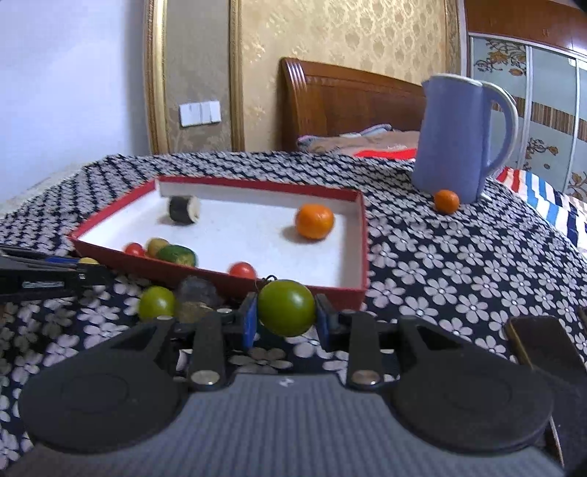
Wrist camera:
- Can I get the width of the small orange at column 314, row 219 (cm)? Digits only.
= 4
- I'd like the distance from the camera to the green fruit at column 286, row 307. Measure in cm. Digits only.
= 13
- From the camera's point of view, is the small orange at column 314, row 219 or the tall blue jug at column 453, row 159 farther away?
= tall blue jug
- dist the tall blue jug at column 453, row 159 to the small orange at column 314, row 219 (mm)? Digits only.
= 318
